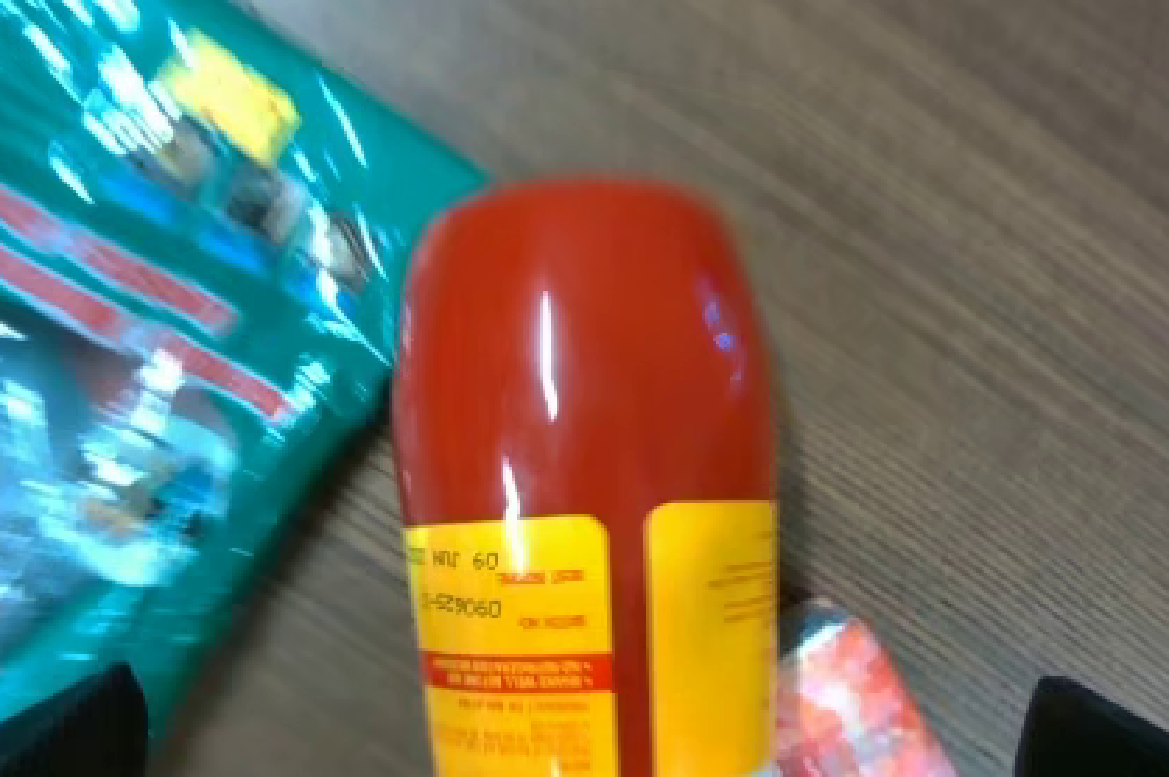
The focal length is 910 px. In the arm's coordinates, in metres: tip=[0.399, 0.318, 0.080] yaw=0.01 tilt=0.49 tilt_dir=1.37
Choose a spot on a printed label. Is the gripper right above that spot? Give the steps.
Printed label: pixel (507, 574)
Going straight down, the gripper lands at: (559, 661)
Offset right in the picture ≈ -0.006 m
Offset up in the picture ≈ 0.011 m
Picture right, in the arm's axes = (cos(yaw), sin(yaw)) = (cos(0.01), sin(0.01)) = (1.000, 0.010)
Picture up, in the arm's axes = (-sin(yaw), cos(yaw)) = (-0.010, 1.000)
Move = offset right × picture right + offset up × picture up = -0.006 × (1.000, 0.010) + 0.011 × (-0.010, 1.000) = (-0.006, 0.011) m
New position = tip + move = (0.399, 0.318) + (-0.006, 0.011) = (0.393, 0.329) m
Distance to move = √((-0.006)² + 0.011²) = 0.013 m
Lined up (within 0.02 m)? 0.013 < 0.02, so yes
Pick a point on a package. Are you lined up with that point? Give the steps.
Package: pixel (65, 211)
Going straight down, the gripper lands at: (559, 661)
Offset right in the picture ≈ -0.085 m
Offset up in the picture ≈ 0.069 m
Picture right, in the arm's axes = (cos(yaw), sin(yaw)) = (cos(0.01), sin(0.01)) = (1.000, 0.010)
Picture up, in the arm's axes = (-sin(yaw), cos(yaw)) = (-0.010, 1.000)
Move = offset right × picture right + offset up × picture up = -0.085 × (1.000, 0.010) + 0.069 × (-0.010, 1.000) = (-0.086, 0.068) m
New position = tip + move = (0.399, 0.318) + (-0.086, 0.068) = (0.313, 0.386) m
Distance to move = √((-0.086)² + 0.068²) = 0.110 m
Lined up (within 0.02 m)? 0.110 ≥ 0.02, so no
